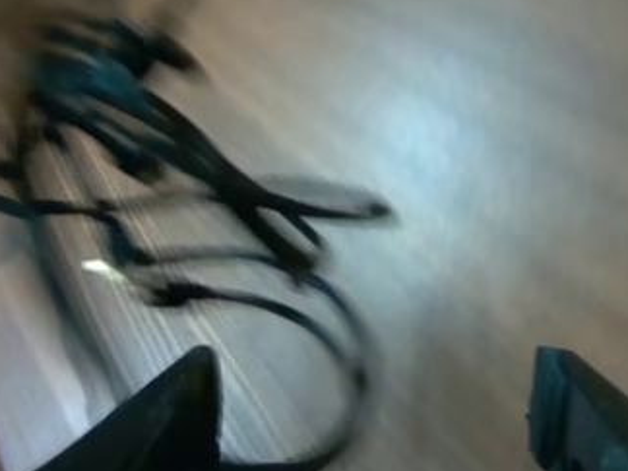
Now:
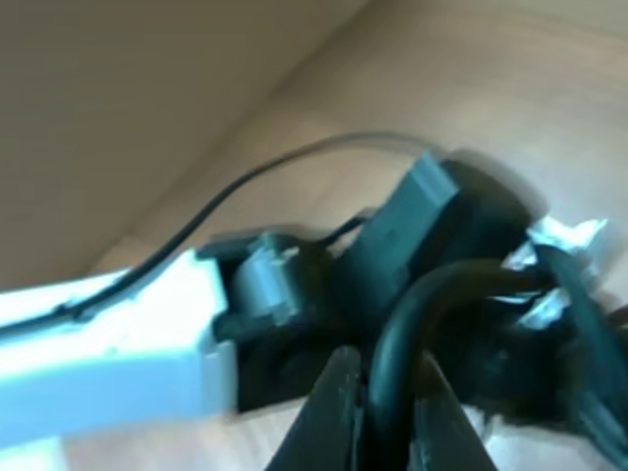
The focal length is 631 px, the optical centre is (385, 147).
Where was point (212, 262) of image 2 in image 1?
out of view
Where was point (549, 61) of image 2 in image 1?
out of view
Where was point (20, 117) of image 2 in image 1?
out of view
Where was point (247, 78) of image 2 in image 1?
out of view
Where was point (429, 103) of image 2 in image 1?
out of view
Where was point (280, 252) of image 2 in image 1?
out of view
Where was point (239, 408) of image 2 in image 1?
moved
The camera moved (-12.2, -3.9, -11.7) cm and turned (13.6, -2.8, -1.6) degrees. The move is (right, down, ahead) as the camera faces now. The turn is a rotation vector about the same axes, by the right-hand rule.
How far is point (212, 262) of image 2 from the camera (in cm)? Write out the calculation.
Same point in image 1: out of view, so can't triangulate
Depth by eye ≈ 29.1 cm
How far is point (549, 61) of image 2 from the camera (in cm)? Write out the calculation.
Same point in image 1: out of view, so can't triangulate
Depth by eye ≈ 78.5 cm
